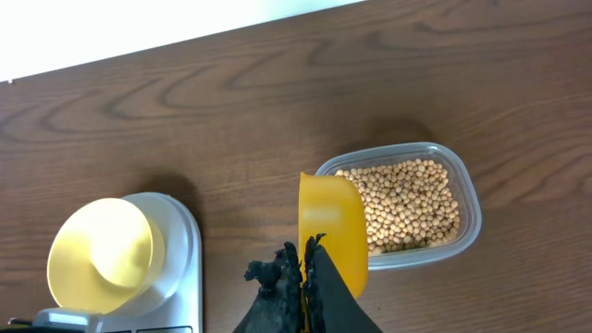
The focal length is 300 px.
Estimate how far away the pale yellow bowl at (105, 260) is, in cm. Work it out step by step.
Real span ≈ 11.1 cm
Edges: (64, 222), (136, 294)
Span in pixels = √((136 - 64)² + (294 - 222)²) = 102 px
Depth = focal length × real span / span in pixels = 300 × 11.1 / 102 = 32.6 cm
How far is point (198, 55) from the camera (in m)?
0.486
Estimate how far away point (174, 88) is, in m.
0.470
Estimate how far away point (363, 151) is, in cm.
32.2
